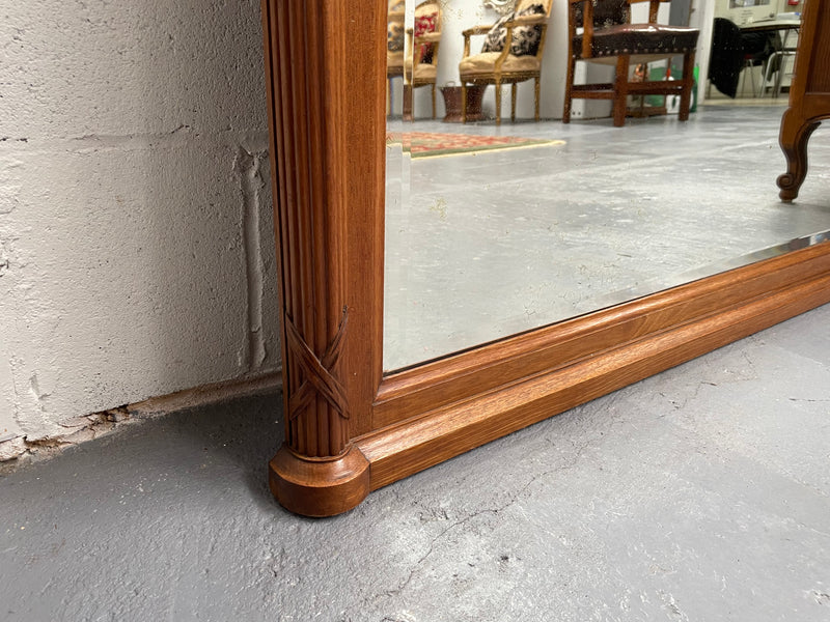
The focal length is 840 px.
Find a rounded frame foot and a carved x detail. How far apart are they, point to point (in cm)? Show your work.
Rounded frame foot: at (319, 482), depth ≈ 72.3 cm
Carved x detail: at (316, 371), depth ≈ 71.3 cm
Gap across the image ≈ 9.6 cm
Depth gap = 72.3 − 71.3 = 1.0 cm
Total distance = √(gap across the image² + depth gap²) = √(9.6² + 1.0²) = 9.7 cm
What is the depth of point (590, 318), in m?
0.932
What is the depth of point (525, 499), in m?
0.761
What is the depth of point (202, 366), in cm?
88.1
